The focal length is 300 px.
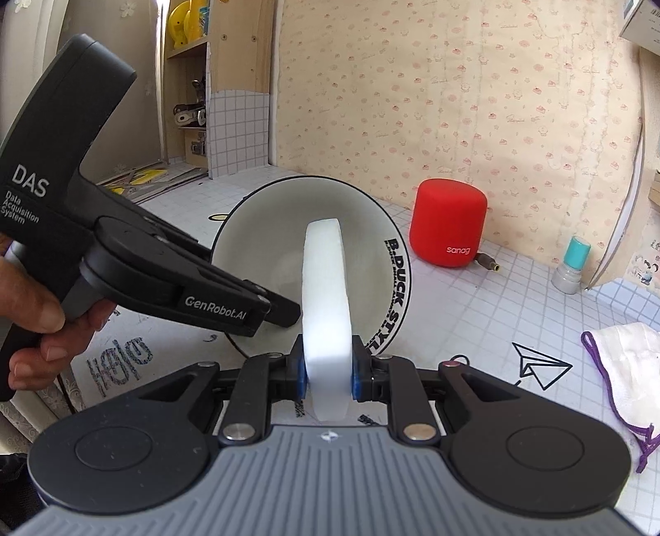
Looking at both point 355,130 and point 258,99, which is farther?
point 258,99

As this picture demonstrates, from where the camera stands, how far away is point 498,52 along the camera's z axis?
257 mm

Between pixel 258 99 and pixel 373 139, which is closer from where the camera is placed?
pixel 373 139

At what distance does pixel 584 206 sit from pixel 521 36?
0.22m

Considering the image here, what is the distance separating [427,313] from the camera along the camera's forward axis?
0.25m

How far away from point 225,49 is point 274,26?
0.12 metres

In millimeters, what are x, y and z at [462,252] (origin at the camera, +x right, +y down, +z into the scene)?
(133, -17, 292)

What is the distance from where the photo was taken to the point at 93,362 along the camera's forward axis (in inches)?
6.49

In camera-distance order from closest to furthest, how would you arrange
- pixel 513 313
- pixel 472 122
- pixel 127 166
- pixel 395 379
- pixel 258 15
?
pixel 395 379, pixel 513 313, pixel 472 122, pixel 258 15, pixel 127 166

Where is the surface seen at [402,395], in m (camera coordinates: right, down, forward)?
(0.018, 0.032, 0.071)

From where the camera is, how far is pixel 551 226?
0.31 metres

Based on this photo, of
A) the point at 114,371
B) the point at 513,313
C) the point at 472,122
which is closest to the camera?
the point at 114,371

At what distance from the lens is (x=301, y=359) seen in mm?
103

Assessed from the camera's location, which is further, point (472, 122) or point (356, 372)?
point (472, 122)

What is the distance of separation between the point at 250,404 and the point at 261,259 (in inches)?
4.62

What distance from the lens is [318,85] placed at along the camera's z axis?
0.44 metres

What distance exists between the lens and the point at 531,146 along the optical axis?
28.8 centimetres

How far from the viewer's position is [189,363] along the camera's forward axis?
0.18m

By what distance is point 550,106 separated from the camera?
0.817 ft

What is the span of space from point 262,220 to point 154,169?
0.53 m

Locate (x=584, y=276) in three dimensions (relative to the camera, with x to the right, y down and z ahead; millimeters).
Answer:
(322, 10, 293)

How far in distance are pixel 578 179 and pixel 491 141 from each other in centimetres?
12.0

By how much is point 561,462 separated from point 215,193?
0.49 metres
